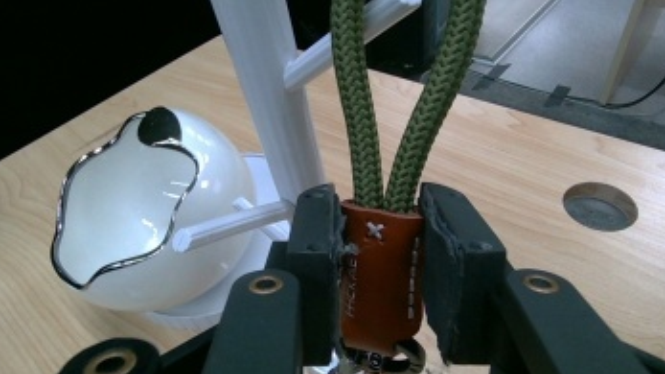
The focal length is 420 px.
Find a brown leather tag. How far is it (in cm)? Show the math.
Position in the image: (380, 286)
Opposite edges: (379, 353), (382, 211)
Span in the image = √((382 - 379)² + (353 - 211)²) = 142 px
Real span ≈ 3.3 cm
Depth = focal length · real span / span in the image = 420 · 3.3 / 142 = 9.8 cm
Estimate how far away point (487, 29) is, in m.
1.877
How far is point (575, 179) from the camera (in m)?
0.332
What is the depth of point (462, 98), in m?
0.428
